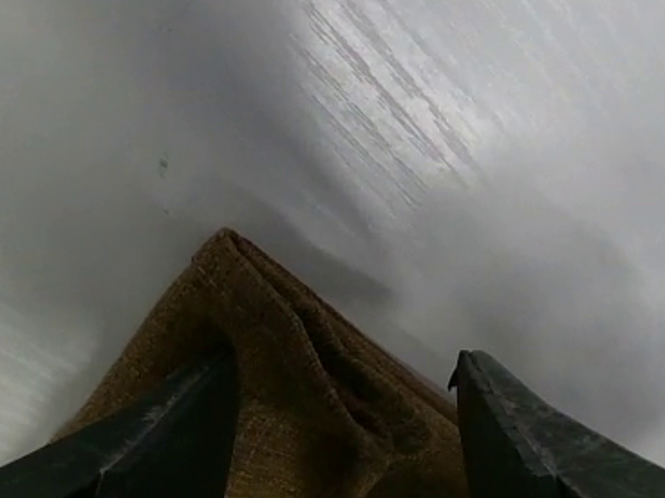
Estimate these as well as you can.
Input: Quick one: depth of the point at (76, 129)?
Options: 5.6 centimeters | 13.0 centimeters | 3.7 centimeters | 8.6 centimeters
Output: 13.0 centimeters
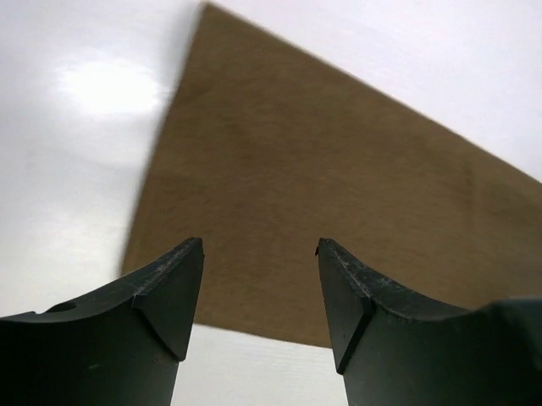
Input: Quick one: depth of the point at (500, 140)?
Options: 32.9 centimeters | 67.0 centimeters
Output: 32.9 centimeters
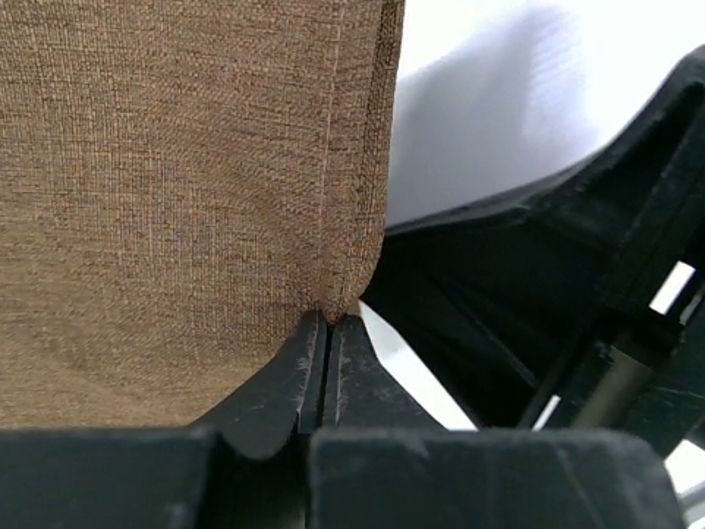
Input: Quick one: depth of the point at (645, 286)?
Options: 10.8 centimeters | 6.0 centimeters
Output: 10.8 centimeters
